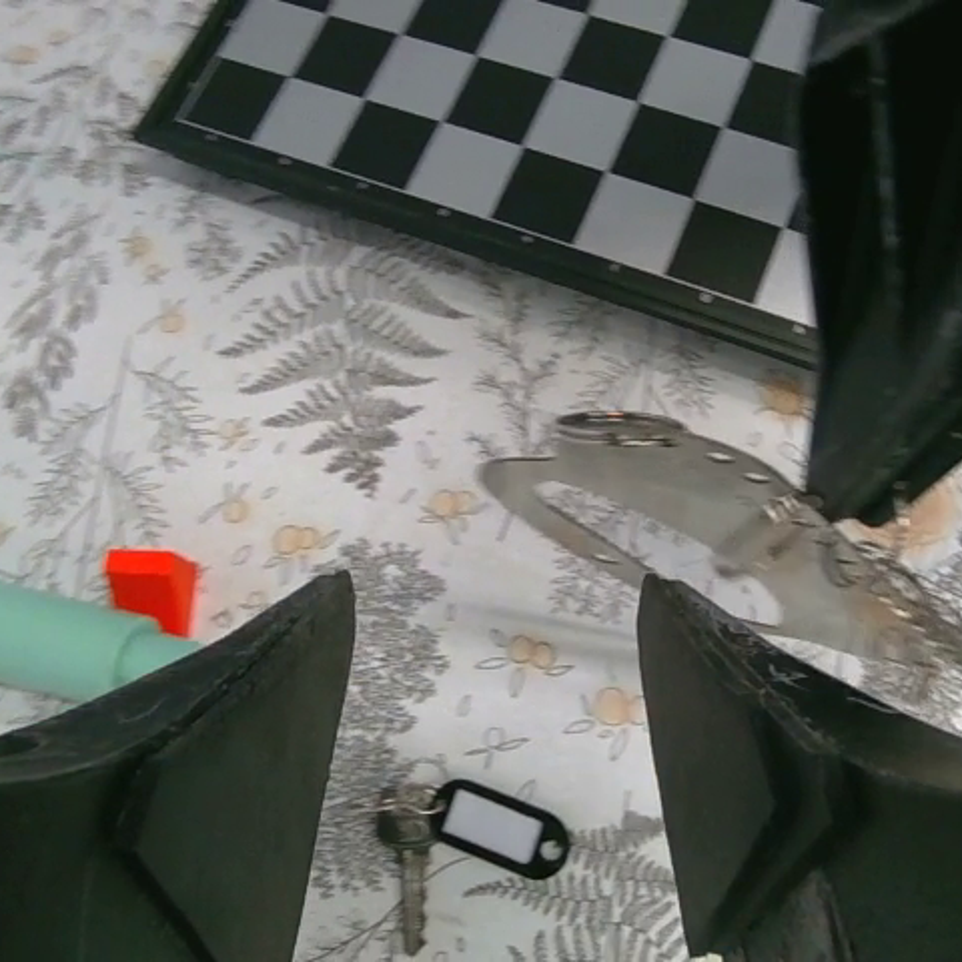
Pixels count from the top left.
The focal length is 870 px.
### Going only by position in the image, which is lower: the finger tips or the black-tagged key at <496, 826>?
the black-tagged key at <496, 826>

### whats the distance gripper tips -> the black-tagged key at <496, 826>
16.5cm

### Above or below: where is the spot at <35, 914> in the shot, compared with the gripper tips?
below

